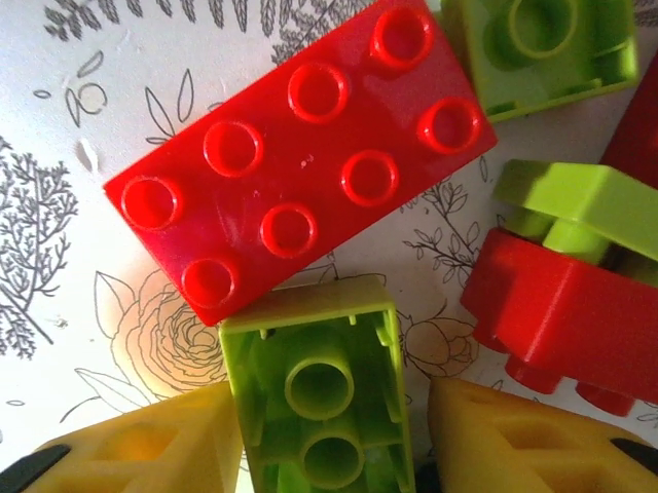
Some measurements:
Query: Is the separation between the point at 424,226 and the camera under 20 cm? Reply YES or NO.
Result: YES
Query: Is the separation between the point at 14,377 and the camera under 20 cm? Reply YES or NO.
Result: YES
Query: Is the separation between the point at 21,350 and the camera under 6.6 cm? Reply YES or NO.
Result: NO
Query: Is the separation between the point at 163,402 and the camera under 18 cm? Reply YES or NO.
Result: YES
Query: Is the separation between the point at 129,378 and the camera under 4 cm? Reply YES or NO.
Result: NO
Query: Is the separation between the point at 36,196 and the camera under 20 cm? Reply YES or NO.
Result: YES
